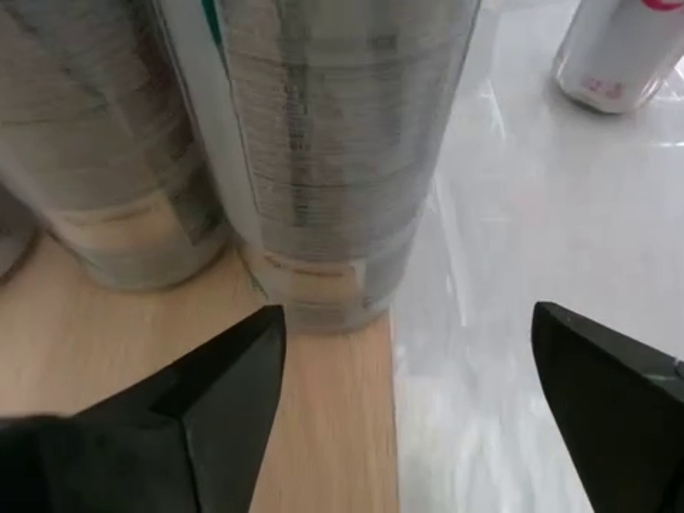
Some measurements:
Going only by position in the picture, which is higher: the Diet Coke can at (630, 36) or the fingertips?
the Diet Coke can at (630, 36)
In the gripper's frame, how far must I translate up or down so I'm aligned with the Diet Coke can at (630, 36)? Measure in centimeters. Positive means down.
-7.9
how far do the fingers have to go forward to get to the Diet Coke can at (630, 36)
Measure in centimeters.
17.6
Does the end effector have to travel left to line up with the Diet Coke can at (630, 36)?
no
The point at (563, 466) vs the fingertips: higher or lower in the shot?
lower
